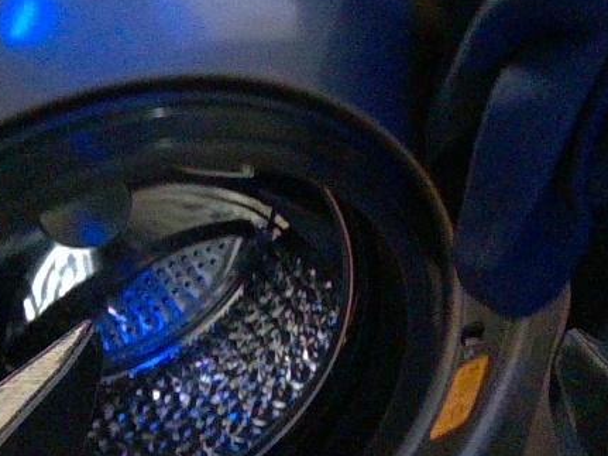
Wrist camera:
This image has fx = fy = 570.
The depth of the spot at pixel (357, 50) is 24.4 cm.
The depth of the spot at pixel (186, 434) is 56.5 cm.
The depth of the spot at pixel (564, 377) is 9.9 cm.
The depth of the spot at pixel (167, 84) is 21.5 cm.
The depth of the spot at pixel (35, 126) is 19.9 cm.
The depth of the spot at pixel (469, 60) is 21.4 cm.
